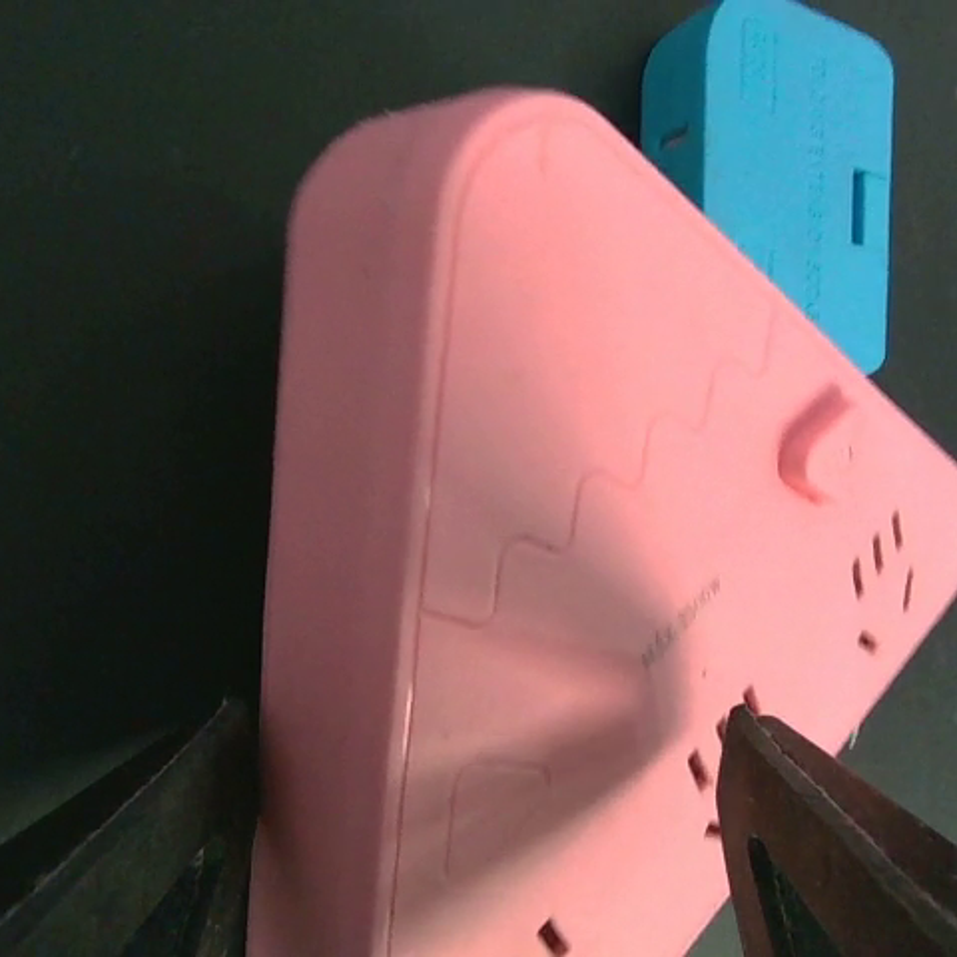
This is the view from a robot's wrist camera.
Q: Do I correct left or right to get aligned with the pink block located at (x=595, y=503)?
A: right
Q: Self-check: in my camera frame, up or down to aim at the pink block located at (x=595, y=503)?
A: up
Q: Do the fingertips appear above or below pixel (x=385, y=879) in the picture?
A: above
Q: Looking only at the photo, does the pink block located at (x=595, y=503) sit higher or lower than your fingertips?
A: higher
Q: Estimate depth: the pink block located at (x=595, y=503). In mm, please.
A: 77
